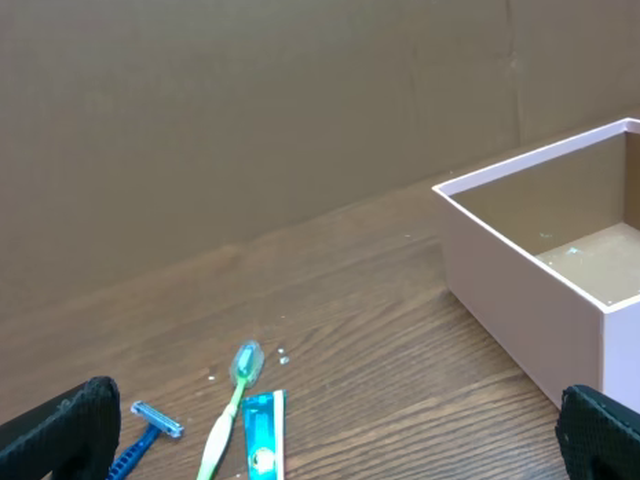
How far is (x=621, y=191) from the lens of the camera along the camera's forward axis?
1.266 ft

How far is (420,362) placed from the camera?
1.085 ft

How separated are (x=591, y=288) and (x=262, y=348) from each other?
0.279 metres

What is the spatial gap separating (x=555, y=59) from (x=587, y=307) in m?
0.518

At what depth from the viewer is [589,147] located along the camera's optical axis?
0.367 meters

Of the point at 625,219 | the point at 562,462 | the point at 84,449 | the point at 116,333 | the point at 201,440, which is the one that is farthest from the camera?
the point at 116,333

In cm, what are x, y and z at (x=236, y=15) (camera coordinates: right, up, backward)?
(-9.3, 24.9, -49.9)

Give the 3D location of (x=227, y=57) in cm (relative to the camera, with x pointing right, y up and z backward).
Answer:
(-10.5, 20.9, -51.5)

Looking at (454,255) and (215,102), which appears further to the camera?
(215,102)

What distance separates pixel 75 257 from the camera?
587 mm

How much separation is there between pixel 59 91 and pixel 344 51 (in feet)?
1.057

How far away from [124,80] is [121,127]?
0.053m

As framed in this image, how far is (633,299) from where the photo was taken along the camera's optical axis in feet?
0.619

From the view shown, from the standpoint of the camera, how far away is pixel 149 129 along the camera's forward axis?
534 millimetres

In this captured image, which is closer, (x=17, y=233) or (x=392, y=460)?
(x=392, y=460)

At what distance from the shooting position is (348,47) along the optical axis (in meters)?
0.533

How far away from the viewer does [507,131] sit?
2.028ft

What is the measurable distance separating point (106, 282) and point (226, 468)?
0.392 m

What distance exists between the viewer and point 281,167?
0.581 metres

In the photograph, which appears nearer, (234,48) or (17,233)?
(234,48)

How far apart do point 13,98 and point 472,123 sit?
1.809 ft

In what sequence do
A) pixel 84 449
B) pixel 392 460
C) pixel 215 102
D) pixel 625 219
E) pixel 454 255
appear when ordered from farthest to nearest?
pixel 215 102, pixel 625 219, pixel 454 255, pixel 392 460, pixel 84 449

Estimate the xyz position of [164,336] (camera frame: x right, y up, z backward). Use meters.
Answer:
(-0.158, -0.098, -0.463)
